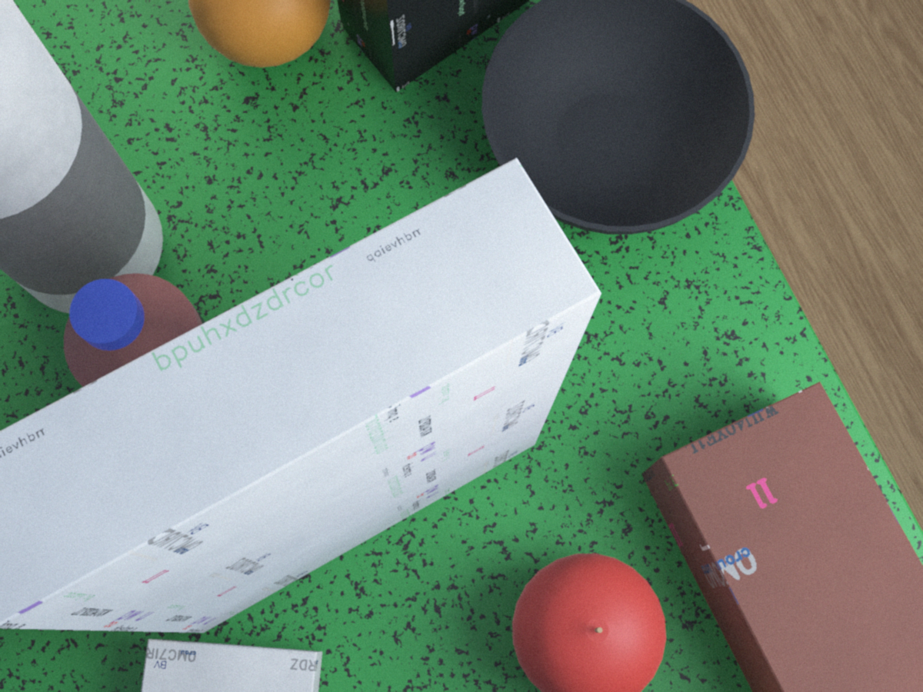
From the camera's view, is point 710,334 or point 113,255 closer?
point 113,255

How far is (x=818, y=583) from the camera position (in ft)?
1.886

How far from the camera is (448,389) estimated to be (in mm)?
377

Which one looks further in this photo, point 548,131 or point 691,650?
point 548,131

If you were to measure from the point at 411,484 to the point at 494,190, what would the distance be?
0.201 m

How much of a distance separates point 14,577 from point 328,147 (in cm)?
40.7

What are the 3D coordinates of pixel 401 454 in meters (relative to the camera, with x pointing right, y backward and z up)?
(-0.023, -0.443, -0.042)

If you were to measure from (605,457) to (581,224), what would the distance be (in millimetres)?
133

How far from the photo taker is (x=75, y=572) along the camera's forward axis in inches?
13.51

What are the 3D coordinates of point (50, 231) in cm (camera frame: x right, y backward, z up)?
(-19.8, -55.3, 5.5)

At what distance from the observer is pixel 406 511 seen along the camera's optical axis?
0.619 m

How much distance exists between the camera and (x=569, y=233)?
687 millimetres

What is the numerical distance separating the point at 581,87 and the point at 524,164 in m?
0.068

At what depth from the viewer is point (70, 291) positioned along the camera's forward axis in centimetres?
62.9

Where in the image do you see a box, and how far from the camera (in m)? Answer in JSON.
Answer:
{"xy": [294, 420], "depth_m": 0.355}

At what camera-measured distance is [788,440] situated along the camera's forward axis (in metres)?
0.592

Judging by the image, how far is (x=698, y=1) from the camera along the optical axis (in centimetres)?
153.8

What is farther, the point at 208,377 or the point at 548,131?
the point at 548,131
